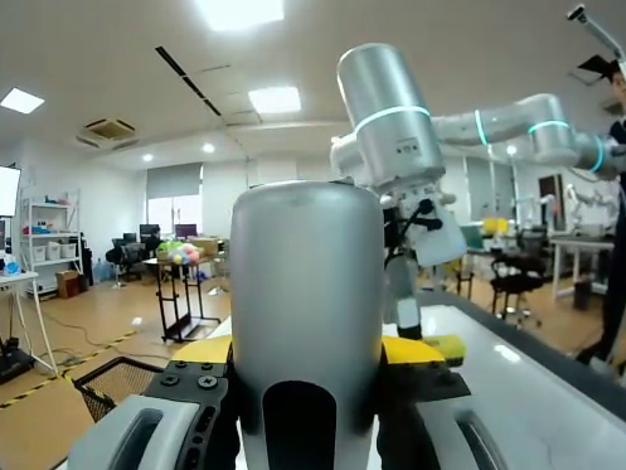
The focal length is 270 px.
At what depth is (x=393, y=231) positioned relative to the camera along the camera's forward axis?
10.69 inches

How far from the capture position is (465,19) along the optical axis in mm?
1392

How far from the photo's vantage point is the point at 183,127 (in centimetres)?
363.9

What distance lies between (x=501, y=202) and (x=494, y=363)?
502.9 cm

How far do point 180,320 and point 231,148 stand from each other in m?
3.356

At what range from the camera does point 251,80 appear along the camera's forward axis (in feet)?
8.453

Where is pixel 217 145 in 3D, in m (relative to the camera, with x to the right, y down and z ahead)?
(-1.726, -1.598, 4.396)

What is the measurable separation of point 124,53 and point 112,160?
341.0 cm

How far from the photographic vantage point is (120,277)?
4288 mm

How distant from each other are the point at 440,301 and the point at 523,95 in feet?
12.167

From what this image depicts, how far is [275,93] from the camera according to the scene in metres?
2.929

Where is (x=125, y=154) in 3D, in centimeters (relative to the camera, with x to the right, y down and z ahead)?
(-352.6, -147.1, 393.4)

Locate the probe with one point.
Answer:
(306,277)

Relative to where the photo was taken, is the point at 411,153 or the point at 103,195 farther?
the point at 103,195

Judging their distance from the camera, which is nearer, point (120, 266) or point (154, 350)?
point (154, 350)

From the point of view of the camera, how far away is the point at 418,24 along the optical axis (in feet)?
5.255

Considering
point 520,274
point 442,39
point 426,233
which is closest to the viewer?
point 426,233

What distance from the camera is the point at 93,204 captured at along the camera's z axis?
3.843m
